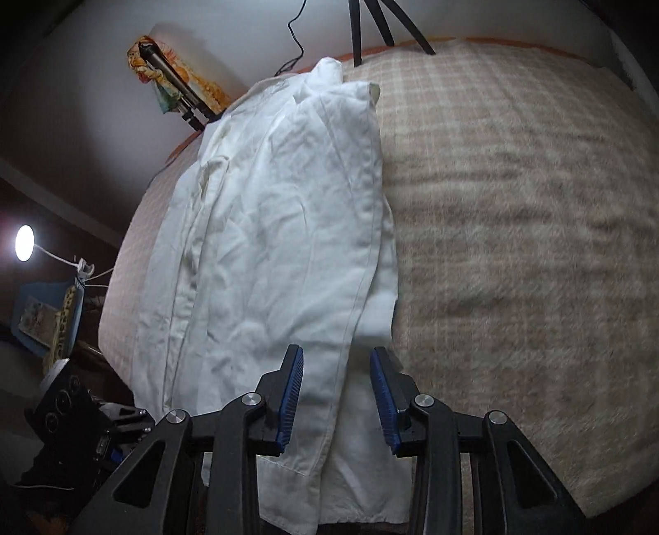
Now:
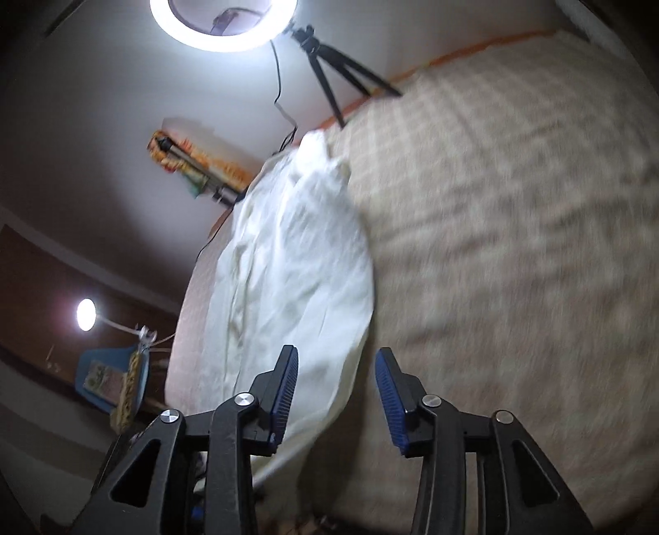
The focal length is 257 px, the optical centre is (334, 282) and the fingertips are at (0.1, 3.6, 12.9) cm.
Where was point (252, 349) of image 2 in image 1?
[209, 291]
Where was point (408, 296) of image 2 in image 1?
[449, 252]
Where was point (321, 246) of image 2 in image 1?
[316, 170]
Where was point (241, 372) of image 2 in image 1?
[193, 320]
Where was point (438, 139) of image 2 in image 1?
[480, 103]
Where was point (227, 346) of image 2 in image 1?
[177, 285]
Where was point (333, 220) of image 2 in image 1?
[341, 143]
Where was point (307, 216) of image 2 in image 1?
[306, 135]
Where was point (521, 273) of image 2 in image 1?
[572, 261]
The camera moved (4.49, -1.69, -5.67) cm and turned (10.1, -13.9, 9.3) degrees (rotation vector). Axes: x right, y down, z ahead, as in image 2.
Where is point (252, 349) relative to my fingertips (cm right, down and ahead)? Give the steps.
Same point in image 1: (209, 291)
Lens distortion: small
Corrected for the turn = (209, 291) rotated by (-10.1, 13.9, -9.3) degrees = (283, 349)
Disparity in x = 283 - 252 = 31 px
Pixels from centre = 283 - 334 = -51 px
Depth = (focal length × move right - pixels from centre × move ahead) / disparity = (257 × 4.49 - (-51) × (-5.67)) / 31 = (1153.93 - 289.17) / 31 = 864.76 / 31 = 27.9 cm
Right of the camera ≈ -9.4 cm
Down from the camera ≈ 7.7 cm
Offset = (right, down, depth) - fingertips = (-9.4, 7.7, 27.9) - (0.1, 3.6, 12.9) = (-9.5, 4.1, 15.0) cm
Between the fingers? no
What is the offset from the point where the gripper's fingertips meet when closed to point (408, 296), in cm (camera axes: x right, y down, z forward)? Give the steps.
Same point in image 1: (449, 252)
Lens distortion: small
Corrected for the turn = (449, 252) rotated by (-10.1, 13.9, -9.3) degrees = (529, 270)
Disparity in x = 529 - 408 = 121 px
Pixels from centre = 529 - 334 = 195 px
Depth = (focal length × move right - pixels from centre × move ahead) / disparity = (257 × 4.49 - 195 × (-5.67)) / 121 = (1153.93 - (-1105.65)) / 121 = 2259.58 / 121 = 18.7 cm
Right of the camera ≈ 5.6 cm
Down from the camera ≈ 1.0 cm
Offset = (right, down, depth) - fingertips = (5.6, 1.0, 18.7) - (0.1, 3.6, 12.9) = (5.5, -2.6, 5.8) cm
Between the fingers? no
